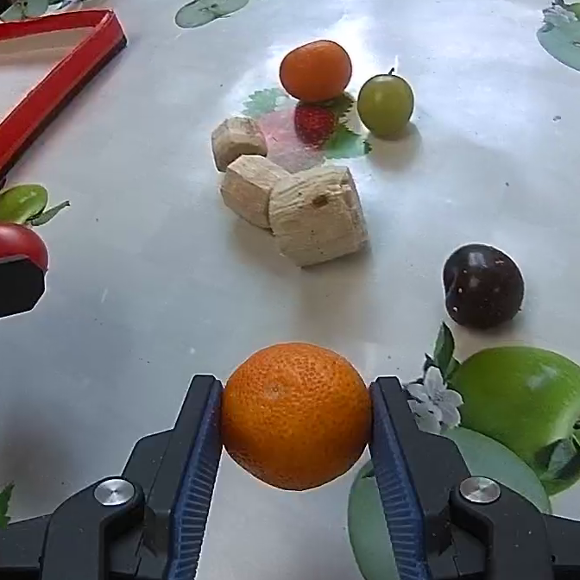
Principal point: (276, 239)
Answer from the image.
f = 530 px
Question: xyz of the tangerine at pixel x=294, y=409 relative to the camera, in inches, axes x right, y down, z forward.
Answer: (0.0, 1.2, 4.1)

